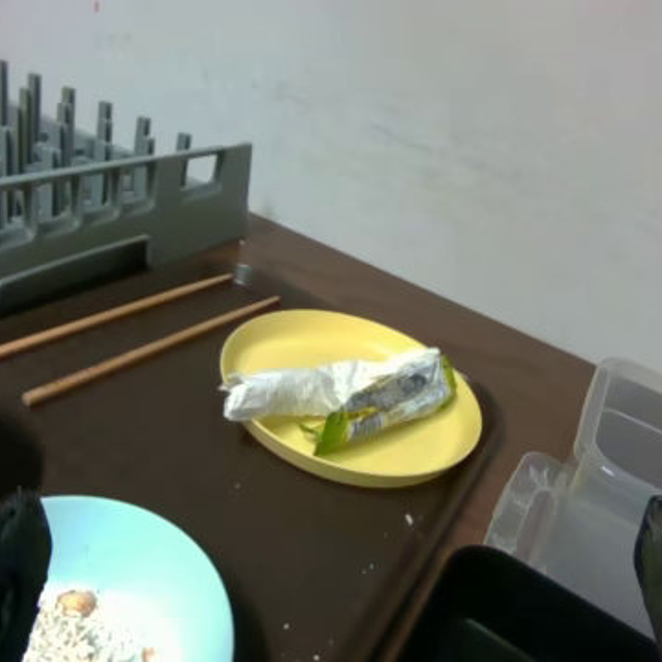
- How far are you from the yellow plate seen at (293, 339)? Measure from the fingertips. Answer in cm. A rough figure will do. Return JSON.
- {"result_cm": 37}
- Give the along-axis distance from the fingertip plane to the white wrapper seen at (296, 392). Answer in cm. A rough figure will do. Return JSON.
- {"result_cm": 25}
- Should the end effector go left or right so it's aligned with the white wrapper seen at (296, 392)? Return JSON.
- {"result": "left"}
